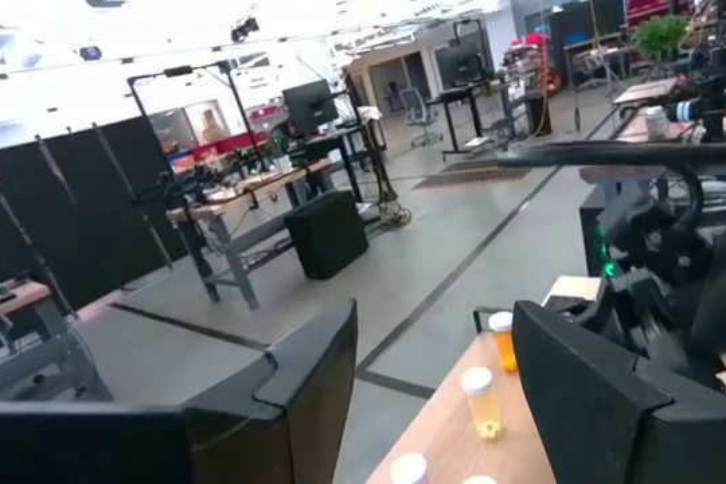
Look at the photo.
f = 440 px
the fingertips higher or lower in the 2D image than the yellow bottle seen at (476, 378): higher
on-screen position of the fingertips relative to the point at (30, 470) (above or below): above
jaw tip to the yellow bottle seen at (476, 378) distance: 11in
